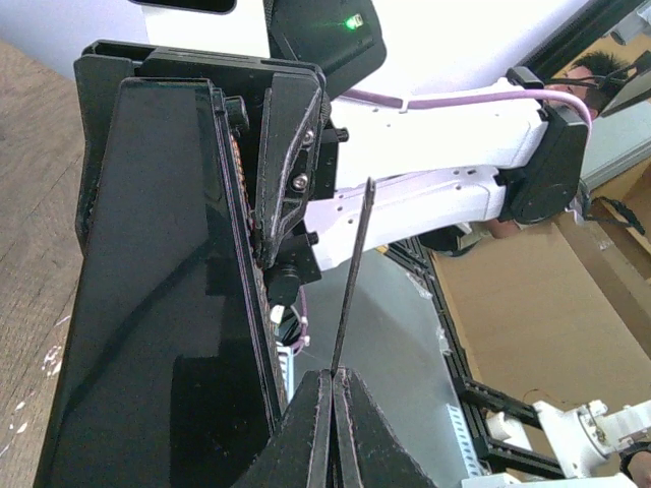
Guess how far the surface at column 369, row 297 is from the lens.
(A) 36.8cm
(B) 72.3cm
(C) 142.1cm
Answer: B
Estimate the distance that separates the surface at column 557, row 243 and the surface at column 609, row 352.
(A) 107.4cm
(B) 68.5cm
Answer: A
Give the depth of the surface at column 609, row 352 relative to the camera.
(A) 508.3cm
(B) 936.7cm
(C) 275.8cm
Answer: C
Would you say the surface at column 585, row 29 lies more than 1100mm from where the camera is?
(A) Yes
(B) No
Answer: B
